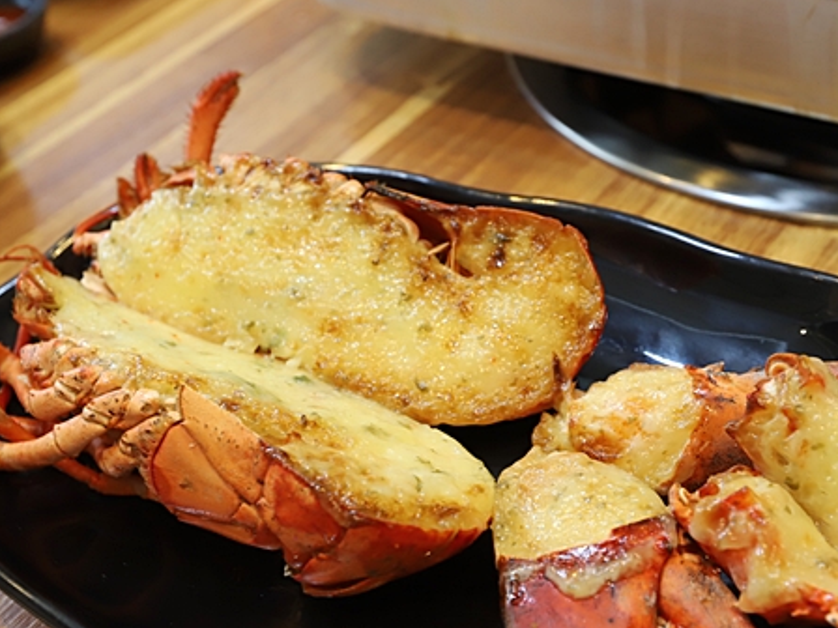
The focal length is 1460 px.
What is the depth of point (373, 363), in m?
0.46
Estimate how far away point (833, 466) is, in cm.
38.8
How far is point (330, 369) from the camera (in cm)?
46.5
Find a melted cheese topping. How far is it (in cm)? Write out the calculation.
Pixel: (365, 292)
Edge pixels: (107, 240), (593, 341)
Size in pixels = √((593 - 107)² + (341 - 240)²) = 496 px
Actual size ≈ 16.0 cm
Distance = focal length × actual size / size in pixels = 1460 × 16.0 / 496 = 47.1 cm
